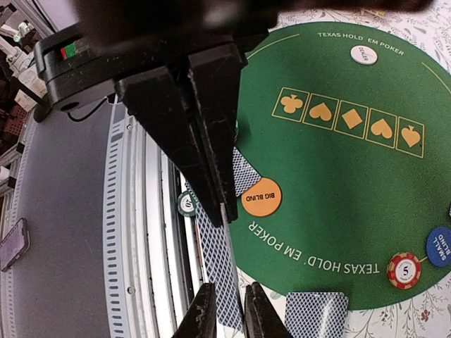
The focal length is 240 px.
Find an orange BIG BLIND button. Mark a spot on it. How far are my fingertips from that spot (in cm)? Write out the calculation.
Where the fingertips would meet: pixel (229, 290), depth ≈ 9.3 cm
Orange BIG BLIND button: pixel (262, 200), depth ≈ 28.5 cm
Forward = object depth - fingertip depth = 28.5 - 9.3 = 19.2 cm
Right of the fingertips ≈ 4.1 cm
Down from the fingertips ≈ -1.3 cm
Straight-line distance = sqrt(forward^2 + right^2 + down^2) = sqrt(19.2^2 + 4.1^2 + (-1.3)^2) = 19.7 cm
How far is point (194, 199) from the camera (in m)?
0.308
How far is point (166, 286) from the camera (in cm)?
27.7
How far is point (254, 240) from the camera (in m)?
0.272
